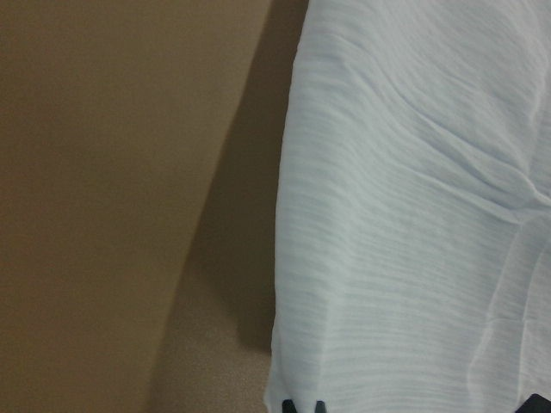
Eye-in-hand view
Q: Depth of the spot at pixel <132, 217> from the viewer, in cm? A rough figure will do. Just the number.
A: 17
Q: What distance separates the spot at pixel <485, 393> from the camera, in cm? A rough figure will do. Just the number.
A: 24
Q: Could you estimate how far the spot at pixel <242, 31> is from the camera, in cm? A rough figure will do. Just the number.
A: 17
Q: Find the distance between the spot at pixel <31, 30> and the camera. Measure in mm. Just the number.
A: 148
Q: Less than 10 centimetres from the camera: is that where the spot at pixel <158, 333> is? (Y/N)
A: N
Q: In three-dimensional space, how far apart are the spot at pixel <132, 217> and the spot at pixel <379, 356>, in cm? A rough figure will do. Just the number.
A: 14
